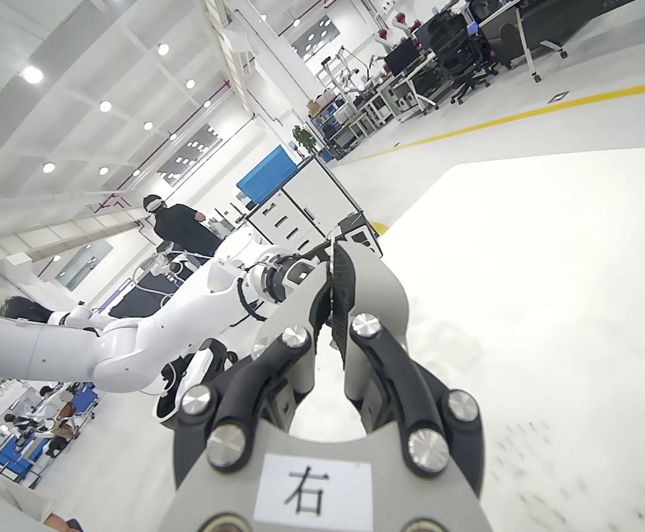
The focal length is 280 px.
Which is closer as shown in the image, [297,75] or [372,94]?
[297,75]

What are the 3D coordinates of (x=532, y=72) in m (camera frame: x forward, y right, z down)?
(2.366, 1.966, -1.801)

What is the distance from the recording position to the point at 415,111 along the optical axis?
4.85 meters

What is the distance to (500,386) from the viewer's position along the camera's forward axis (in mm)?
256

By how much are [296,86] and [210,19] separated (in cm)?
172.9

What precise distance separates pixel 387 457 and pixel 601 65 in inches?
121.85

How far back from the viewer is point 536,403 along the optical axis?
225 millimetres

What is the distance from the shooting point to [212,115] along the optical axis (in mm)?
5656

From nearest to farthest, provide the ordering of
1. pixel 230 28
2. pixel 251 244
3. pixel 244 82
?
1. pixel 251 244
2. pixel 230 28
3. pixel 244 82

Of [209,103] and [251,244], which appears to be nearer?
[251,244]

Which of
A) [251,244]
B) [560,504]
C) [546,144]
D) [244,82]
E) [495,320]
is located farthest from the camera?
[244,82]

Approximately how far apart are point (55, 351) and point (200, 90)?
22.049 ft

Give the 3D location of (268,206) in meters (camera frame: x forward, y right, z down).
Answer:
(2.324, -0.441, -0.522)

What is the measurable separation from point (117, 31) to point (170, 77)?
1399 millimetres

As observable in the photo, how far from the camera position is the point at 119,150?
16.232 feet

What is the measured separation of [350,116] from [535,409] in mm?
6429

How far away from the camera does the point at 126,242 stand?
5.35 meters

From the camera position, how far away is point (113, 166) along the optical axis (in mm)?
5155

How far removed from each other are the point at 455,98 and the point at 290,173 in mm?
3154

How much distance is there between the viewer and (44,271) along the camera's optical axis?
479.1 centimetres

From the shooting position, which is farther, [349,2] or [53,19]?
[349,2]

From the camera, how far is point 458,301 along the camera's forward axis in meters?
0.37

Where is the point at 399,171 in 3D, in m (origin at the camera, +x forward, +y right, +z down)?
(3.311, 0.959, -1.161)
